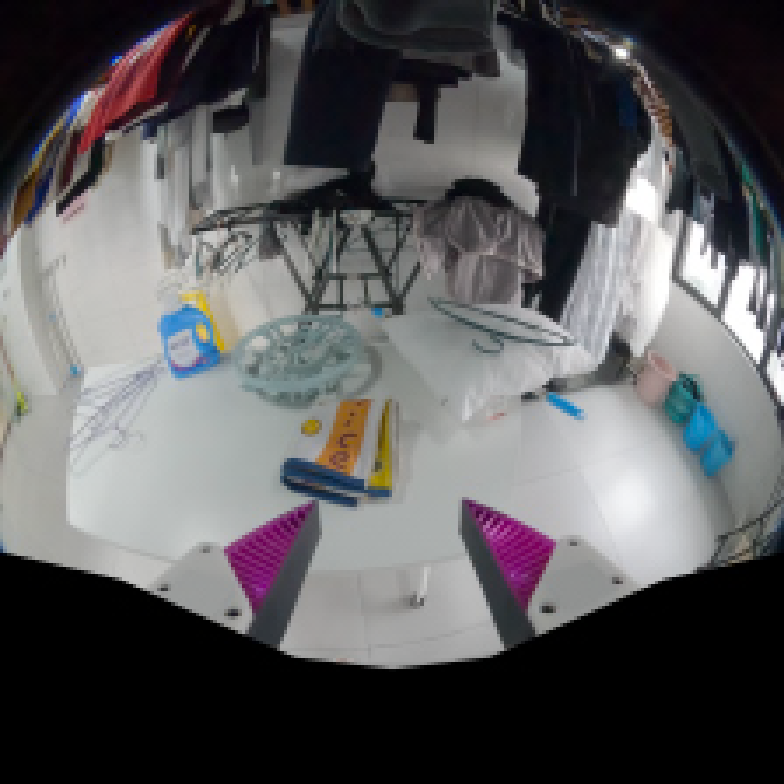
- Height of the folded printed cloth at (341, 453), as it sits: 3.8 cm
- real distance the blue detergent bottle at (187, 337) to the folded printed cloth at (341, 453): 50.5 cm
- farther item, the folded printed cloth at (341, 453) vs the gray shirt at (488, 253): the gray shirt
